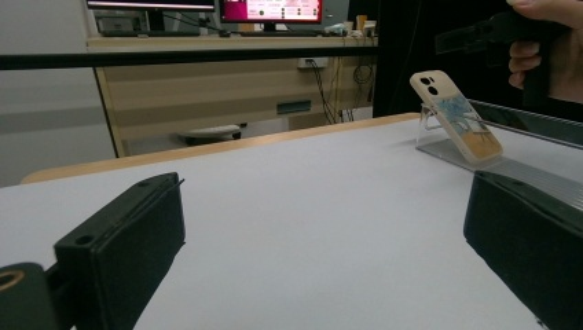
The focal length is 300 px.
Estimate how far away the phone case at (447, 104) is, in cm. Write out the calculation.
Actual size ≈ 16.5 cm
Endpoints: (423, 72), (488, 159)
Apparent size = √((488 - 423)² + (159 - 72)²) = 109 px
Distance from the camera = focal length · actual size / apparent size = 300 · 16.5 / 109 = 45.4 cm
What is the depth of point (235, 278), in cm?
23.1
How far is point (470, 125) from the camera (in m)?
0.443
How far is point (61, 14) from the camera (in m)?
1.058
